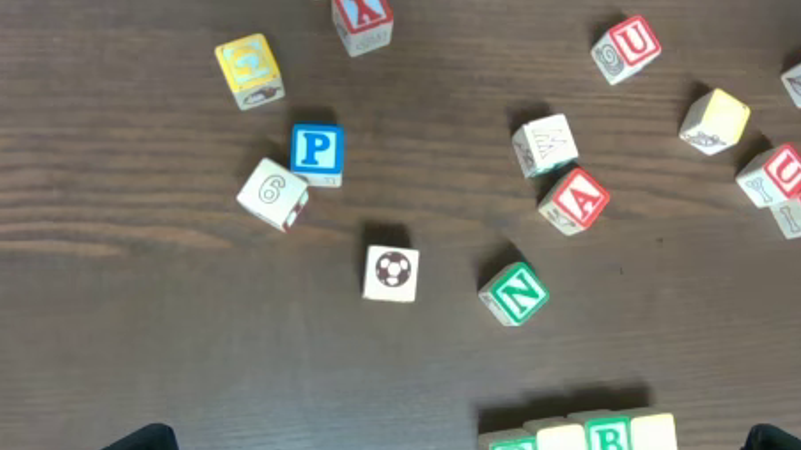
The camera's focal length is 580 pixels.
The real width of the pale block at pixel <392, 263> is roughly 3.0 centimeters.
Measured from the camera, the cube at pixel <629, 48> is 38.9 centimeters away.
